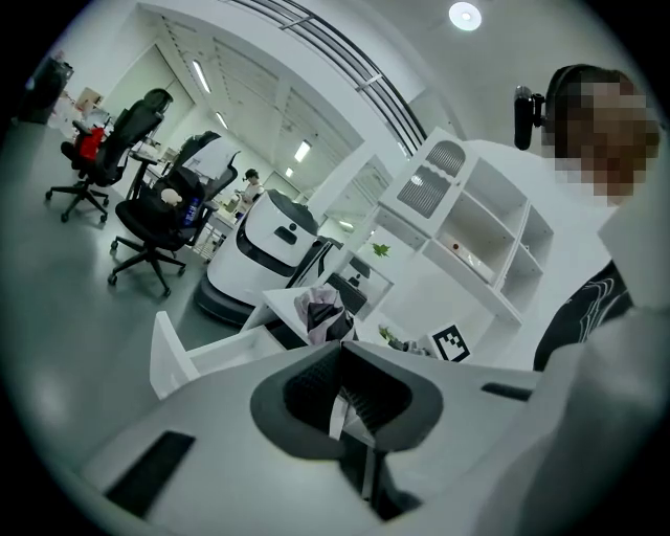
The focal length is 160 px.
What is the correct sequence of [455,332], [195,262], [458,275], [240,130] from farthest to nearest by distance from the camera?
1. [240,130]
2. [195,262]
3. [458,275]
4. [455,332]

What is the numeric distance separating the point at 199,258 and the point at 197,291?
2.212ft

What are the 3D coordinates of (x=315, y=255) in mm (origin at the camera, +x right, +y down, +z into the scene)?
(-207, -96, 1534)

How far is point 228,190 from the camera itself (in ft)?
14.249

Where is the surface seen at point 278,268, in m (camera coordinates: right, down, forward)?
(-0.411, 0.020, 1.088)

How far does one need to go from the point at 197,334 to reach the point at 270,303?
815mm

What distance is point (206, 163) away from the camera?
83.9cm

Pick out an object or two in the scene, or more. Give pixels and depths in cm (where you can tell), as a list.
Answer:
- umbrella [319, 310]: 19.9 cm
- door [172, 356]

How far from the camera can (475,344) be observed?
72.9 cm

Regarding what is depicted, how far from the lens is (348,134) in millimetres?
1824

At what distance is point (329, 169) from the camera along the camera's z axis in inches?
133.51

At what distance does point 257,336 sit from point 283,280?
77.2 centimetres

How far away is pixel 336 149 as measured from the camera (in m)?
2.574

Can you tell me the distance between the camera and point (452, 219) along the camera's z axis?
2.614ft

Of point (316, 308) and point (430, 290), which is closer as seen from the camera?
point (316, 308)

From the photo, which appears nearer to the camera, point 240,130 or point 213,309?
point 213,309

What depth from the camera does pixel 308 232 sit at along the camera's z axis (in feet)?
3.678

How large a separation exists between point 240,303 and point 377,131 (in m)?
2.471
